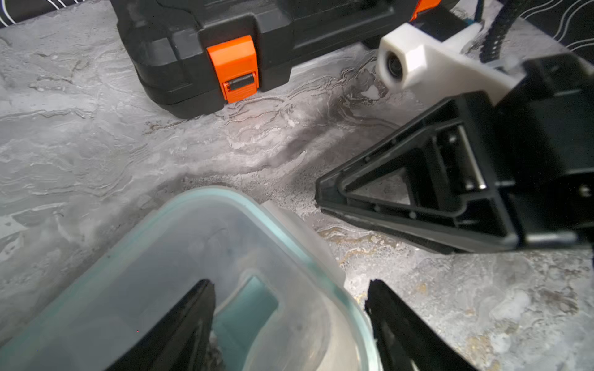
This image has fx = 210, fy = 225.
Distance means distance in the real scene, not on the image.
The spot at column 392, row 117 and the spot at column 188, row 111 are 20.3 cm apart.
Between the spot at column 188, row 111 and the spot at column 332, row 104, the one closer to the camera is the spot at column 188, row 111.
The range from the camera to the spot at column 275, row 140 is 20.2 cm.
